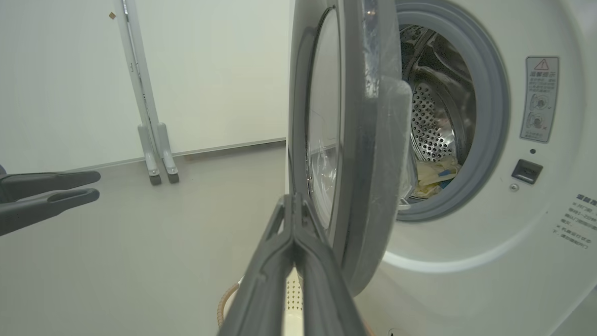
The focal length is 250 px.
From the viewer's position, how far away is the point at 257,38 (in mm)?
1275

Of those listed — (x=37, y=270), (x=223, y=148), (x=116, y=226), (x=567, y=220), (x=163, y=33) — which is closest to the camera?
(x=567, y=220)

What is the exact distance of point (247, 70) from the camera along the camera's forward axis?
52.08 inches

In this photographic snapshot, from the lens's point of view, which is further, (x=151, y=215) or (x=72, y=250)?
(x=151, y=215)

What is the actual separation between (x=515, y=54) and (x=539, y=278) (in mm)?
214

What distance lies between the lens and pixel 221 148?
1453mm

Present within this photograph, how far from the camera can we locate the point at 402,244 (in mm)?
375

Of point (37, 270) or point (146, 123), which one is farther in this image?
point (146, 123)

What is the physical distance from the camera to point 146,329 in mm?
538

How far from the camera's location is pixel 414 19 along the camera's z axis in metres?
0.287

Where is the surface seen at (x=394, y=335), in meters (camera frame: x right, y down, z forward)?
(0.157, 0.276, 0.406)

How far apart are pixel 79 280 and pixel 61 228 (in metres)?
0.272

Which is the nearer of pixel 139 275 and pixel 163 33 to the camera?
pixel 139 275

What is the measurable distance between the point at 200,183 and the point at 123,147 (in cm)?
42.7

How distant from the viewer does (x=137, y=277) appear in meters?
0.659

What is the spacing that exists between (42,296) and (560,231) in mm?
962

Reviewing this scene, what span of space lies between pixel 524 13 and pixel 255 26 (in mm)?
1259

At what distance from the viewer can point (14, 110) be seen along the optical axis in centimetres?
89.5

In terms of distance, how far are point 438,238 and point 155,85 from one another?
4.164 feet

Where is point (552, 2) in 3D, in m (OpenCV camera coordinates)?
(0.204, -0.133, 0.190)

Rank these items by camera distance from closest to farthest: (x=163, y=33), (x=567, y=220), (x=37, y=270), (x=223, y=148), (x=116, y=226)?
(x=567, y=220) → (x=37, y=270) → (x=116, y=226) → (x=163, y=33) → (x=223, y=148)

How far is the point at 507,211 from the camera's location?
249mm

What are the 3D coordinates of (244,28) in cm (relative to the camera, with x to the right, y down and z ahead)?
(-27.1, -69.4, 122.8)
